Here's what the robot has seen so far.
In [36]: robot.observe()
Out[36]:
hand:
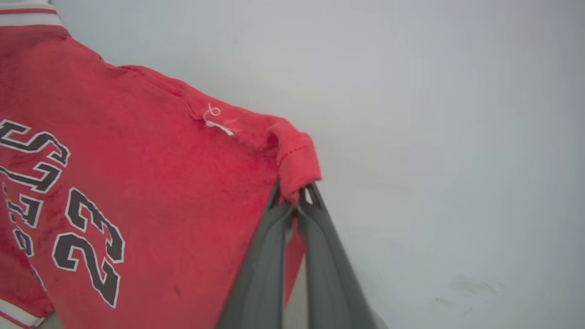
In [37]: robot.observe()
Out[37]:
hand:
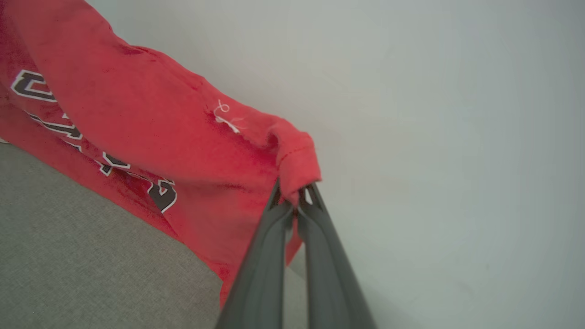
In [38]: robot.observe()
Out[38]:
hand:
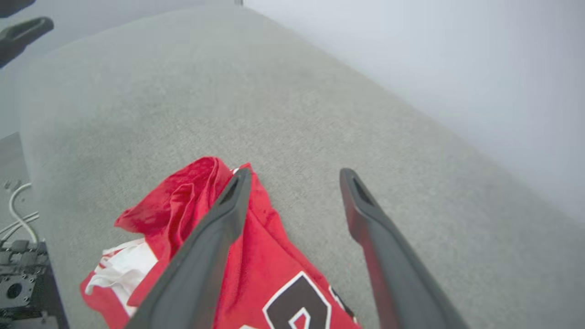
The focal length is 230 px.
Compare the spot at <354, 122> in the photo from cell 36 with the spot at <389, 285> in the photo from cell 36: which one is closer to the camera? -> the spot at <354, 122> in the photo from cell 36
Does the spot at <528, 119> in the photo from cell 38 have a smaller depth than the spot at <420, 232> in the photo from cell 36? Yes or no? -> yes
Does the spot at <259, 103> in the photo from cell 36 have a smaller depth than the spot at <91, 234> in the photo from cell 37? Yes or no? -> no
